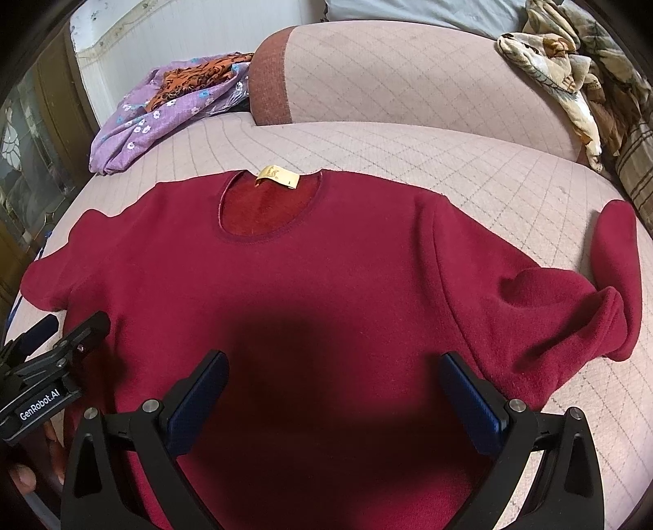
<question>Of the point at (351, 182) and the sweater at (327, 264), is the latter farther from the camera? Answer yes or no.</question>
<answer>No.</answer>
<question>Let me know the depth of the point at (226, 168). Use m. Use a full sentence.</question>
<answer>From where the picture was taken, the point at (226, 168) is about 0.281 m away.</answer>
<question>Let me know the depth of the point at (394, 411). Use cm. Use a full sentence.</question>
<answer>Along the camera's viewing axis, the point at (394, 411) is 10.8 cm out.</answer>
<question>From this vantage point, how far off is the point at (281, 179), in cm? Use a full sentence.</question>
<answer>Measured from the camera, the point at (281, 179) is 22.2 cm away.</answer>
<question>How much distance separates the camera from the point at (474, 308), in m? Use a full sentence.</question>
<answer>The distance between the lens and the point at (474, 308) is 0.118 m.</answer>
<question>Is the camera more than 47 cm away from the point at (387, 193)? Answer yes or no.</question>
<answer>No.</answer>
